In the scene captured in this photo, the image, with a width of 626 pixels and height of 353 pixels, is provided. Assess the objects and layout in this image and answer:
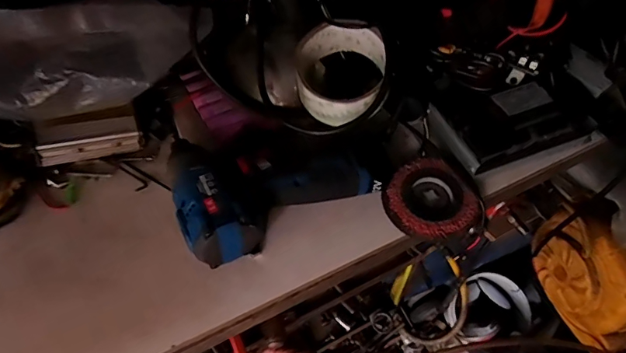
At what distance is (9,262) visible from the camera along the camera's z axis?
36.5cm

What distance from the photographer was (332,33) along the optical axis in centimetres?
39.2

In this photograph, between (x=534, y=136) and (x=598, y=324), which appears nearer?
(x=534, y=136)

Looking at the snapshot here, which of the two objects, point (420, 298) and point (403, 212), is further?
point (420, 298)

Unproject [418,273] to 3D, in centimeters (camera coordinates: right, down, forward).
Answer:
(24.1, 22.2, 100.7)

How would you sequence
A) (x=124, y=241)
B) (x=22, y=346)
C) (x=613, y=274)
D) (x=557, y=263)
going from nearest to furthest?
(x=22, y=346) → (x=124, y=241) → (x=613, y=274) → (x=557, y=263)

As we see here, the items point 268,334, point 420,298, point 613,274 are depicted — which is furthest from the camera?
point 420,298

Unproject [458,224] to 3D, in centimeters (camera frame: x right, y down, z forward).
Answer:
(13.0, 4.3, 39.3)

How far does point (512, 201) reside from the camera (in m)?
0.598

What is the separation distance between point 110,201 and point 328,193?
20.1 cm

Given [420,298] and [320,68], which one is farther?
[420,298]

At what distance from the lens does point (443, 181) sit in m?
0.419

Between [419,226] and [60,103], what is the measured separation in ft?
1.079

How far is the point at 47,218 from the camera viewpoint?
0.391 m

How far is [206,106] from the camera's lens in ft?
1.480

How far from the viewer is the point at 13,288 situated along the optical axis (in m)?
0.355

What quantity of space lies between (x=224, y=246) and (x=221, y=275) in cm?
4.2

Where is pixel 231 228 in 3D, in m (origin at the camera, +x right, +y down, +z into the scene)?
(-0.061, 0.040, 0.332)

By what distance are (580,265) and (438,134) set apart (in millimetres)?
562

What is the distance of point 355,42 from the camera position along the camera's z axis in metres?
0.398

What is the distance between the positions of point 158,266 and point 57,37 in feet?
0.655

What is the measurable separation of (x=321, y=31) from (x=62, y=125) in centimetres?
25.4

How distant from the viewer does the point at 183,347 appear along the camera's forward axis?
340mm
